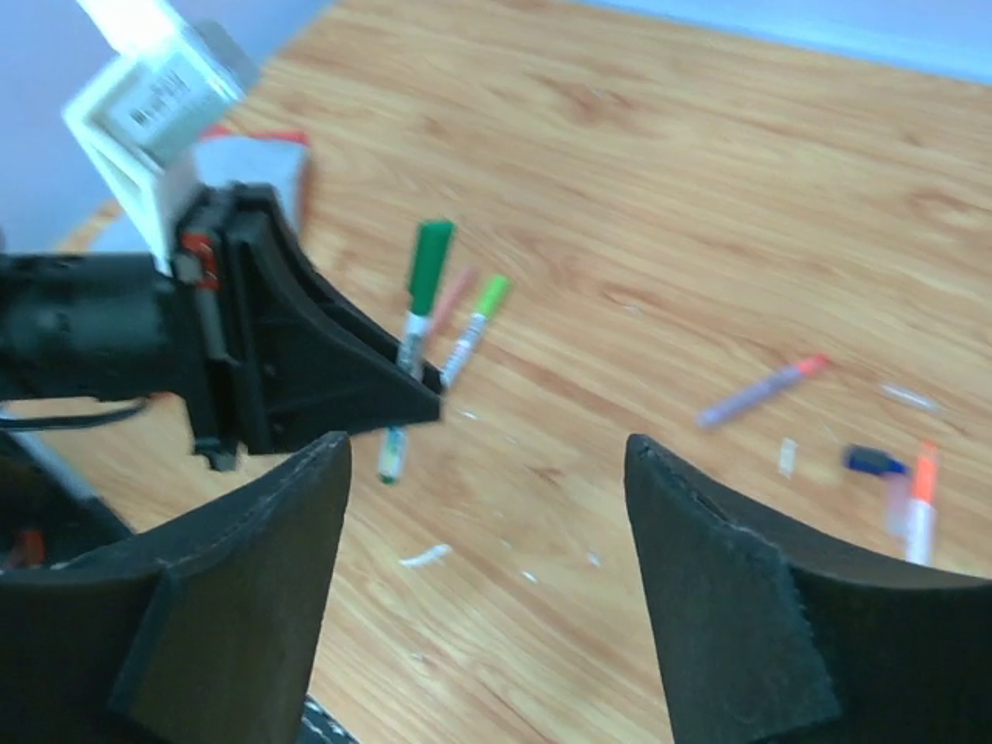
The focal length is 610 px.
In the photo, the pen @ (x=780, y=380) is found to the right of the gripper.
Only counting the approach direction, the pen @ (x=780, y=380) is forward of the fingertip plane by 18.1 cm.
